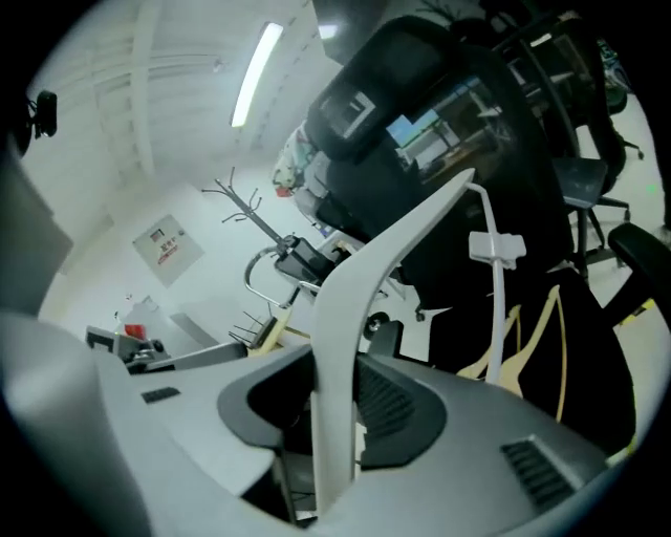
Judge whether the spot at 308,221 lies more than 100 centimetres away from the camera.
Yep.
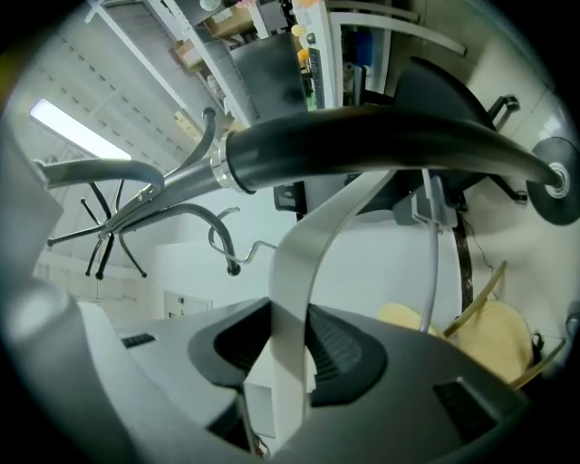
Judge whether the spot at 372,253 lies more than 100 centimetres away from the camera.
Nope.
